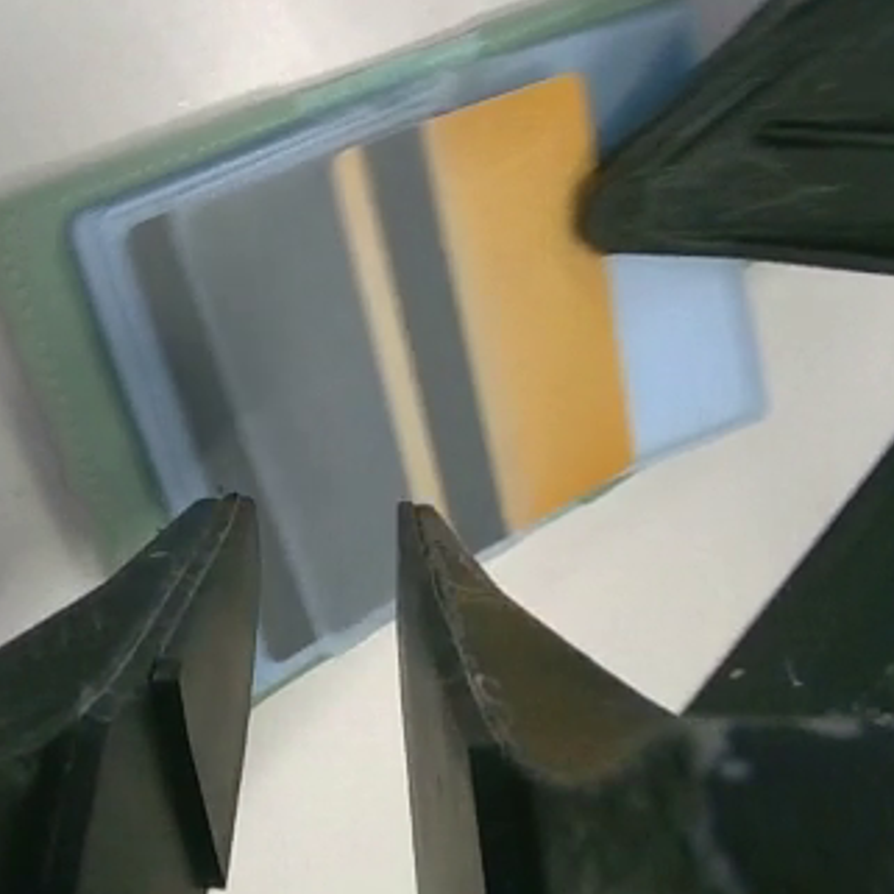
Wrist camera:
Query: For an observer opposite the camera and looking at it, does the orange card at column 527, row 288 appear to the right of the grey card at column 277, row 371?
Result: No.
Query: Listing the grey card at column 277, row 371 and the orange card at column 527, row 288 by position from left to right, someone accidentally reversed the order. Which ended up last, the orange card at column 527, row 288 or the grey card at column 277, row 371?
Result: The grey card.
